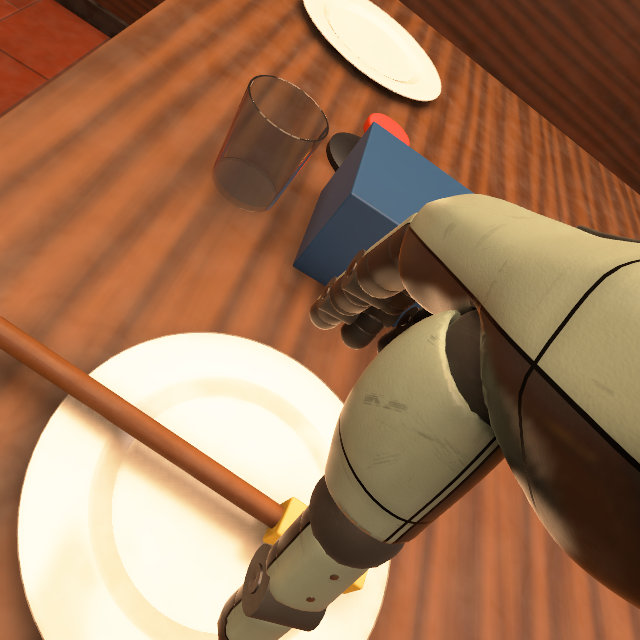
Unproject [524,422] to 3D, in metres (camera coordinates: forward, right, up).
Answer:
(0.070, 0.028, -0.014)

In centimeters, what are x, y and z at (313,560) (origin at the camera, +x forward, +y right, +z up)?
(11.2, -0.1, -5.2)

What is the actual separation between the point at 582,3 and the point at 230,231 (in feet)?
5.335

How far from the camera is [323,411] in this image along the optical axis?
0.431 metres

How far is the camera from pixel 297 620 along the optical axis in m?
0.125

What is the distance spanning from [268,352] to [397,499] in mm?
342

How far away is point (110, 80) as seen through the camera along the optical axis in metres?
0.528

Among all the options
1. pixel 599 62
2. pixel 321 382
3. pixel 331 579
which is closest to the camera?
pixel 331 579

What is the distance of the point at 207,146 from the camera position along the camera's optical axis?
0.553m

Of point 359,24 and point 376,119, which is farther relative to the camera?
point 359,24

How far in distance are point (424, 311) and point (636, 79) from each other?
193.1cm

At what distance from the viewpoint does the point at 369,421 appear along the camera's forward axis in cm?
9.5

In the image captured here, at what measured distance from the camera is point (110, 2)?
6.076 feet

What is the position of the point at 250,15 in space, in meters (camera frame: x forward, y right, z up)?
(0.757, -0.102, 0.446)

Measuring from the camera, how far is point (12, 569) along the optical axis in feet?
0.927

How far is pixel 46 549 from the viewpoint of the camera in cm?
28.3

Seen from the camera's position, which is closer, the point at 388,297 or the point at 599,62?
the point at 388,297

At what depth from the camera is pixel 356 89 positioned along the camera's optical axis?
2.662 feet

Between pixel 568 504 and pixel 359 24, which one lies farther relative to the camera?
pixel 359 24

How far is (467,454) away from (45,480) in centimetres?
28.9

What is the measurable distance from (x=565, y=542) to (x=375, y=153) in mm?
478

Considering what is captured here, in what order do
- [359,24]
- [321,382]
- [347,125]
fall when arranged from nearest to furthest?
[321,382] → [347,125] → [359,24]

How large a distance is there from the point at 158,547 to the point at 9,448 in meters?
0.108
